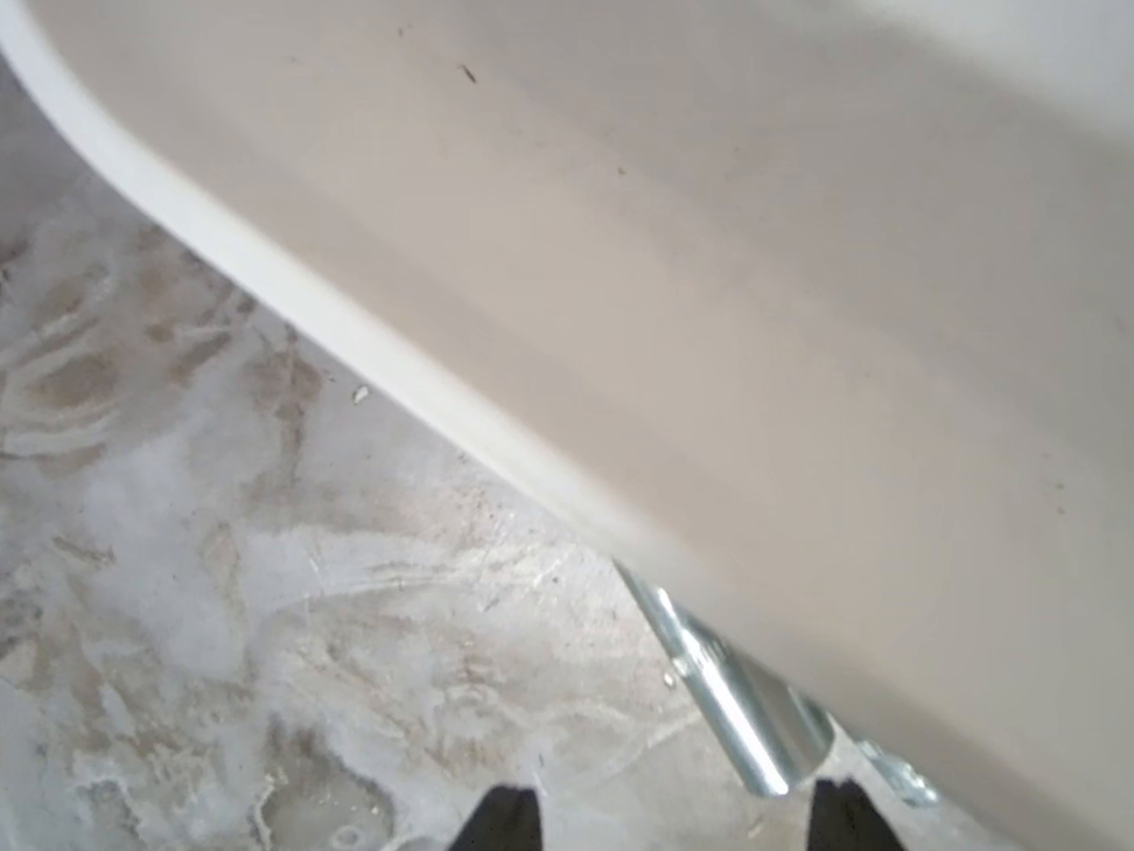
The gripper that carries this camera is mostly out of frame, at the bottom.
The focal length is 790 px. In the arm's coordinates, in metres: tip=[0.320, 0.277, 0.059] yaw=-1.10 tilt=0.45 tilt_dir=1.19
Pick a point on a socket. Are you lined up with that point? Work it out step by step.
Socket: at (726, 696)
Spot straight below the gripper: (737, 706)
Gap right in the picture: about -0.001 m
Gap up in the picture: about 0.002 m
Picture right, in the arm's axes = (cos(yaw), sin(yaw)) = (cos(-1.10), sin(-1.10)) = (0.454, -0.891)
Picture up, in the arm's axes = (-sin(yaw), cos(yaw)) = (0.891, 0.454)
Move = gap right * picture right + gap up * picture up = -0.001 * (0.454, -0.891) + 0.002 * (0.891, 0.454) = (0.001, 0.002) m
New position = tip + move = (0.320, 0.277) + (0.001, 0.002) = (0.321, 0.279) m
Distance to move = sqrt(0.001^2 + 0.002^2) = 0.002 m
Lined up (within 0.02 m)? 0.002 < 0.02, so yes
